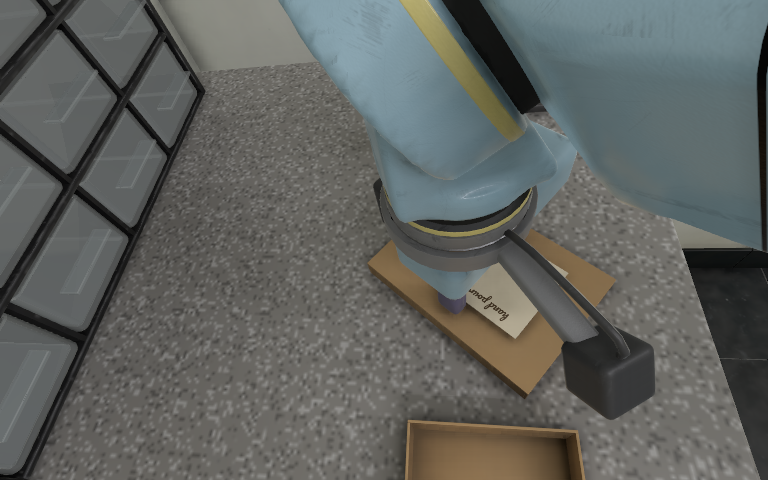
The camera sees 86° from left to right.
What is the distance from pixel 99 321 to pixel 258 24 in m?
0.548

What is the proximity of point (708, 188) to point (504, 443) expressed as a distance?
0.748ft

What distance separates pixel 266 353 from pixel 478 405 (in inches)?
5.96

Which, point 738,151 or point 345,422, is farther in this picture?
point 345,422

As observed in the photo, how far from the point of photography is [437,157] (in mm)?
104

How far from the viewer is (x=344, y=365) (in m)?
0.288

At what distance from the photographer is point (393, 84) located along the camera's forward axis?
8.8 cm

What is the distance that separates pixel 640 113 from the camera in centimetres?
5.4

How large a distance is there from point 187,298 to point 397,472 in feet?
0.687

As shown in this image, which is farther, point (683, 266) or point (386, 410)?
point (683, 266)

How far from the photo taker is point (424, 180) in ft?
0.444

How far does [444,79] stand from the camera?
8.7cm

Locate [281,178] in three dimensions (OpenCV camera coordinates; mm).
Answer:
(-96, -58, 391)

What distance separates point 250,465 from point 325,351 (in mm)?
83

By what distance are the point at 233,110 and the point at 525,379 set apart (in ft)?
1.296

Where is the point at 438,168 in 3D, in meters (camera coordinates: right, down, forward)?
(0.014, -0.019, 0.108)

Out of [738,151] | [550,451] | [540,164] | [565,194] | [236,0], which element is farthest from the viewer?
[236,0]

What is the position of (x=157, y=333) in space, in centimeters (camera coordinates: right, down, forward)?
(-17.6, 7.3, 32.4)

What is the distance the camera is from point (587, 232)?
31.4 cm

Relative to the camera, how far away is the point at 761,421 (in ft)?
3.255

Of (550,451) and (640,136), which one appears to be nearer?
(640,136)

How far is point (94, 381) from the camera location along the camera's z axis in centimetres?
31.0

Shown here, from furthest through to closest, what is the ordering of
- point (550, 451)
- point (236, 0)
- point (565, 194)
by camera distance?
1. point (236, 0)
2. point (565, 194)
3. point (550, 451)
